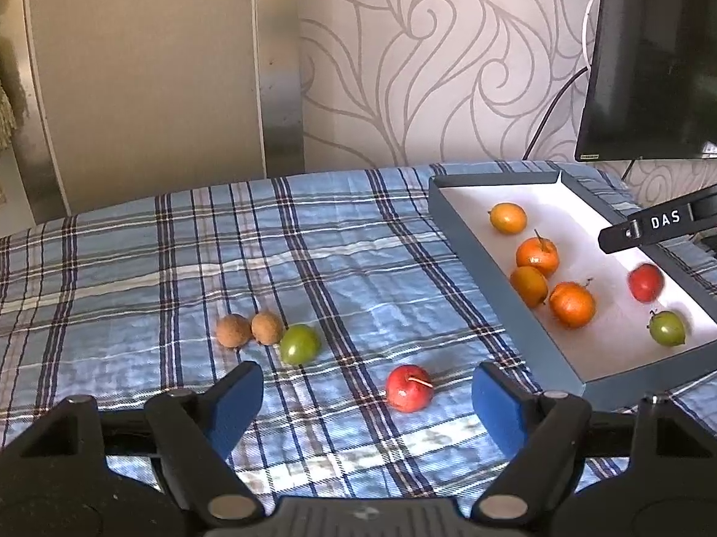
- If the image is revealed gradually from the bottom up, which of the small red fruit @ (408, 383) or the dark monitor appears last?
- The dark monitor.
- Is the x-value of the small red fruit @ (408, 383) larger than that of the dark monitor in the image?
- No.
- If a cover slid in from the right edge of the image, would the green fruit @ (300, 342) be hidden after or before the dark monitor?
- After.
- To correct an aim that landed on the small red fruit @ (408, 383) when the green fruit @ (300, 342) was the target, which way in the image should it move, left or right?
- Left.
